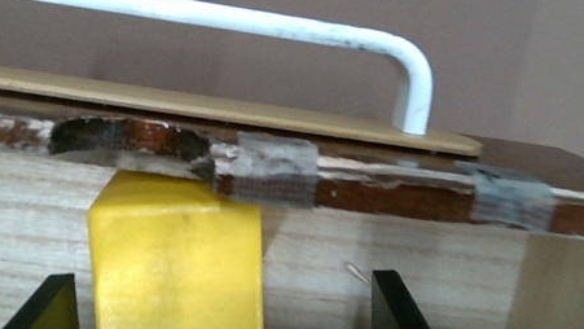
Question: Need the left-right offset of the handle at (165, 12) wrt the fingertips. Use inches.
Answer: 0.7 in left

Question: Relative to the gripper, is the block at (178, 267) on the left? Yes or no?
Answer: yes

